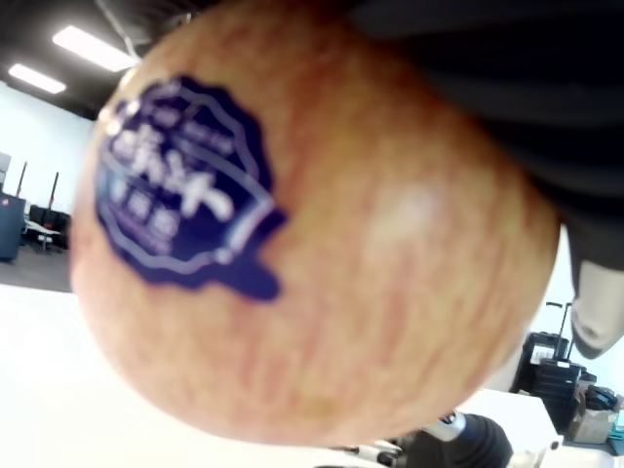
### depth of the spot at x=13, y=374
26 cm

